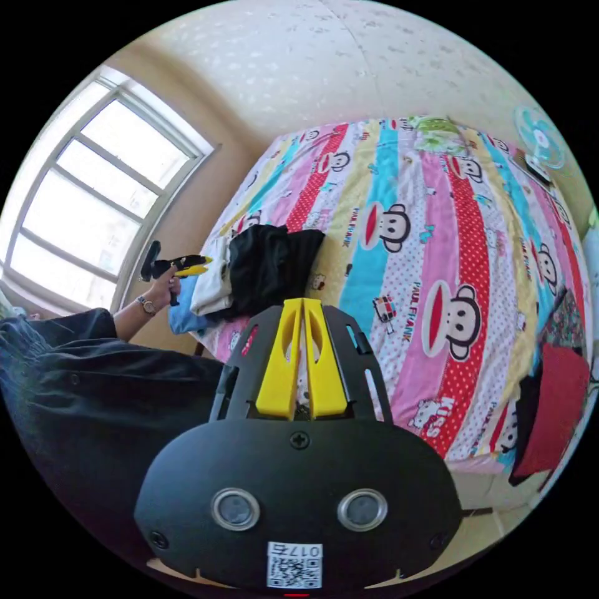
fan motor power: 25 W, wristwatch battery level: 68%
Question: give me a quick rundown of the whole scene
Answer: It's a fisheye view of a bedroom, with a bed covered in a bright striped sheet printed with cartoon monkeys and clothes lying on both sides of it. A person in dark clothing stands on the left near a bright window, holding a black and yellow gripper. Another black gripper with yellow jaws is in the foreground, and a fan is at the far right.

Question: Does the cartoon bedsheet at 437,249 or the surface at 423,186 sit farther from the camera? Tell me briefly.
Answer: The surface at 423,186, by depth.

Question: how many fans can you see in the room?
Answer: Just one

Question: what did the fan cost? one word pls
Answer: Unknown

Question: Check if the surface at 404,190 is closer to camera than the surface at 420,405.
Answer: no

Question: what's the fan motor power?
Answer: The fan motor power is 25 W.

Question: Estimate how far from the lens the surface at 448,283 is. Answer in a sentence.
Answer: It's roughly 0.336m from the lens.

